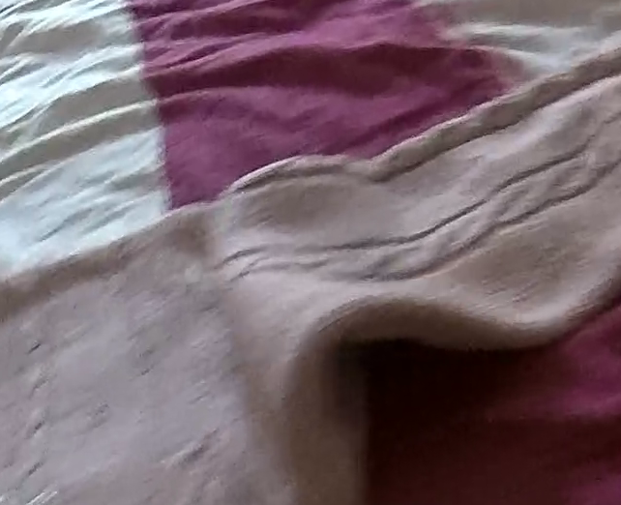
Work out how far the spot at (438, 164) is from the camera's viewpoint. [cm] Leave out the unit.
30.1

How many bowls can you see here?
There are no bowls in view.

the point at pixel (543, 229) further from lens than the spot at (482, 103)
No.

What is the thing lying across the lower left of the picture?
a dusty-pink piece of cloth

I'd like the distance from the camera to the spot at (421, 58). [cm] Leave out the unit.
35.5

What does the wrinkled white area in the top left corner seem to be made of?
fabric

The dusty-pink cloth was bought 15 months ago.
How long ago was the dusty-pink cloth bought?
15 months ago

For this image, determine the depth of the spot at (354, 237). [cm] Leave out the unit.
28.3

